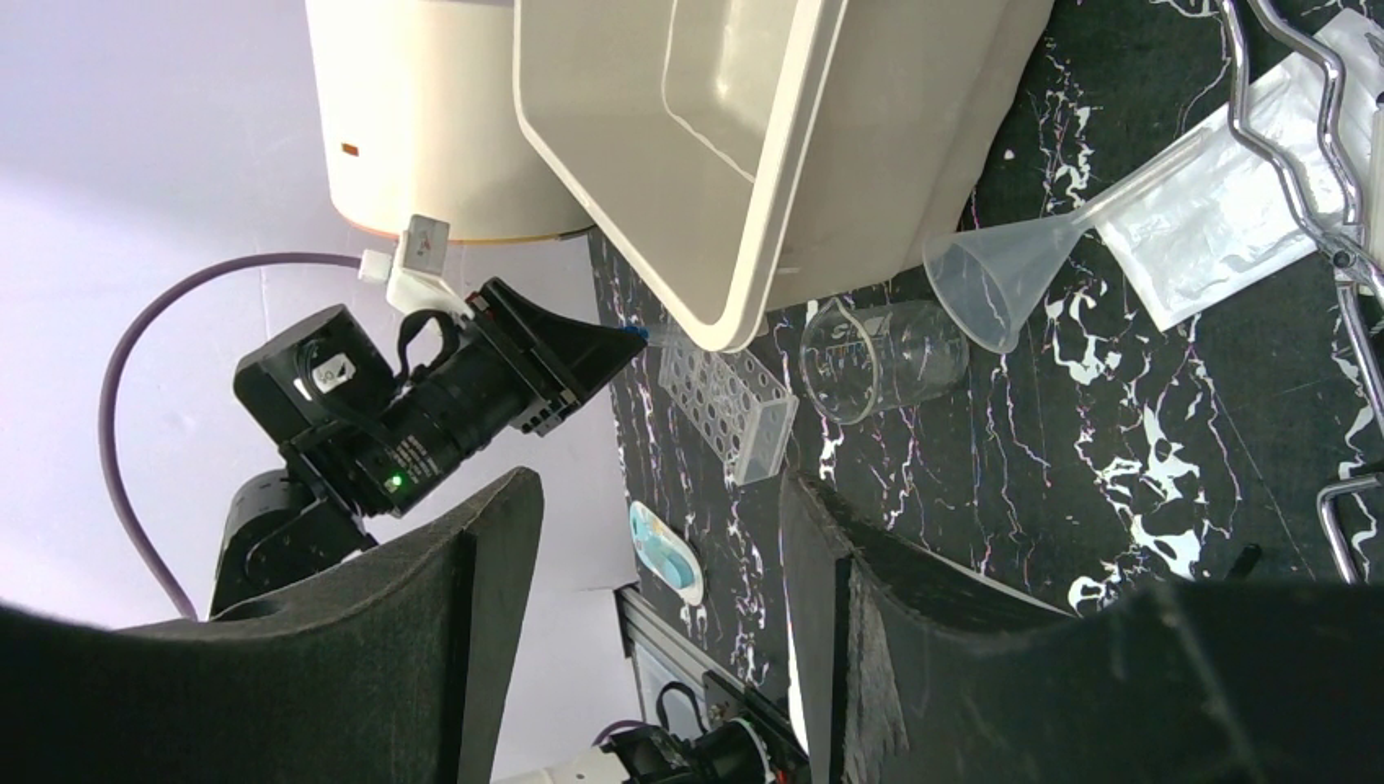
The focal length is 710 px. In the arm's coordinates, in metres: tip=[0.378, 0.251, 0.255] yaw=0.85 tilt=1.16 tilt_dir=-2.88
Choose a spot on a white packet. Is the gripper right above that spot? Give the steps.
White packet: pixel (1203, 236)
Where the gripper would land: (1243, 342)
Offset right in the image ≈ -0.019 m
Offset up in the image ≈ 0.037 m
Image right, in the arm's axes = (cos(yaw), sin(yaw)) = (cos(0.85), sin(0.85)) = (0.660, 0.751)
Image up, in the arm's axes = (-sin(yaw), cos(yaw)) = (-0.751, 0.660)
Move = offset right · image right + offset up · image up = -0.019 · (0.660, 0.751) + 0.037 · (-0.751, 0.660) = (-0.040, 0.010) m
Goal = tip + move = (0.378, 0.251) + (-0.040, 0.010) = (0.338, 0.261) m
Distance to move = √((-0.040)² + 0.010²) = 0.041 m
Lined up (within 0.02 m)? 0.041 ≥ 0.02, so no
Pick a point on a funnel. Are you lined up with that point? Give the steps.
Funnel: pixel (993, 265)
Where the gripper would land: (1243, 342)
Offset right in the image ≈ -0.081 m
Offset up in the image ≈ 0.019 m
Image right, in the arm's axes = (cos(yaw), sin(yaw)) = (cos(0.85), sin(0.85)) = (0.660, 0.751)
Image up, in the arm's axes = (-sin(yaw), cos(yaw)) = (-0.751, 0.660)
Move = offset right · image right + offset up · image up = -0.081 · (0.660, 0.751) + 0.019 · (-0.751, 0.660) = (-0.068, -0.048) m
Goal = tip + move = (0.378, 0.251) + (-0.068, -0.048) = (0.310, 0.203) m
Distance to move = √((-0.068)² + (-0.048)²) = 0.083 m
Lined up (within 0.02 m)? 0.083 ≥ 0.02, so no
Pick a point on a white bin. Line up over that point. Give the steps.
White bin: pixel (709, 85)
Where the gripper would land: (1243, 342)
Offset right in the image ≈ -0.352 m
Offset up in the image ≈ 0.108 m
Image right, in the arm's axes = (cos(yaw), sin(yaw)) = (cos(0.85), sin(0.85)) = (0.660, 0.751)
Image up, in the arm's axes = (-sin(yaw), cos(yaw)) = (-0.751, 0.660)
Move = offset right · image right + offset up · image up = -0.352 · (0.660, 0.751) + 0.108 · (-0.751, 0.660) = (-0.313, -0.193) m
Goal = tip + move = (0.378, 0.251) + (-0.313, -0.193) = (0.065, 0.058) m
Distance to move = √((-0.313)² + (-0.193)²) = 0.368 m
Lined up already (within 0.02 m)? 0.368 ≥ 0.02, so no
